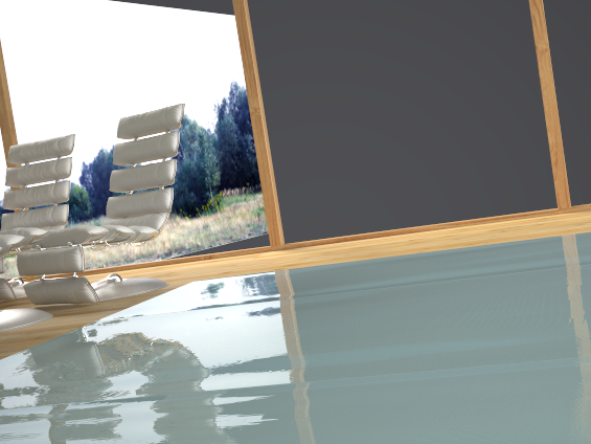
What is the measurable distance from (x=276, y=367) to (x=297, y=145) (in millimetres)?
3777

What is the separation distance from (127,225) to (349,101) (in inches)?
69.0

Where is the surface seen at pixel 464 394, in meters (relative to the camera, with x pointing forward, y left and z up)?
(1.89, -0.35, -0.35)

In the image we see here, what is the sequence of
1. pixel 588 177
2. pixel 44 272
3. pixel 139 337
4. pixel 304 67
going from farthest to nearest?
pixel 304 67
pixel 588 177
pixel 44 272
pixel 139 337

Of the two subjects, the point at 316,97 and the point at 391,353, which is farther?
the point at 316,97

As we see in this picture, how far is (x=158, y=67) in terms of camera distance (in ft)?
20.8

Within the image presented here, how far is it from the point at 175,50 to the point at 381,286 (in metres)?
3.19

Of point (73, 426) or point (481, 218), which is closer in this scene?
point (73, 426)

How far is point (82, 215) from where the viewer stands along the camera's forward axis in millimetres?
6611

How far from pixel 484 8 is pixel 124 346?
3519 mm

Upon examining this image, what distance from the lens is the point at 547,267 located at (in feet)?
11.4

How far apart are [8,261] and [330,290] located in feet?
69.8

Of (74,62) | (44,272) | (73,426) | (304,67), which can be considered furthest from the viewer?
(74,62)

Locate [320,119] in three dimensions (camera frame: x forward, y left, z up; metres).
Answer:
(6.06, -0.17, 0.67)

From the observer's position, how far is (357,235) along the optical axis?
6.06 meters

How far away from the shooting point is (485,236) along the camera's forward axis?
16.5ft

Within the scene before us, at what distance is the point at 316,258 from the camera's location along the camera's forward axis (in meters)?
5.27

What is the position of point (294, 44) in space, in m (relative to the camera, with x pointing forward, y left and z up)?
(6.06, 0.01, 1.16)

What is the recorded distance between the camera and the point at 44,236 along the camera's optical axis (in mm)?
4358

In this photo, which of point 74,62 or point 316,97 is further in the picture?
point 74,62

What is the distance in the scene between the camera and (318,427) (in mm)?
1813

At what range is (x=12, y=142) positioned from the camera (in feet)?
21.9

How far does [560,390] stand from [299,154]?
174 inches
